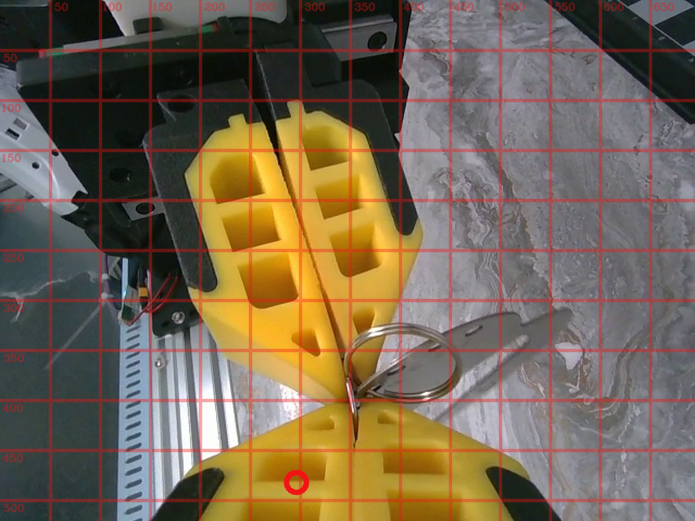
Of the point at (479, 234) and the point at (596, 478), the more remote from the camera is the point at (479, 234).
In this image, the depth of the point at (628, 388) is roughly 0.314 metres.
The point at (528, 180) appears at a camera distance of 0.422 metres.
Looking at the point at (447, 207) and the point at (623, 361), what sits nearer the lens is the point at (623, 361).
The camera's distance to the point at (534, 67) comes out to 0.489 metres.
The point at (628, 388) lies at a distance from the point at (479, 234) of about 0.175 metres.
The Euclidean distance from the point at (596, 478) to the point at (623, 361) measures 0.088 metres.
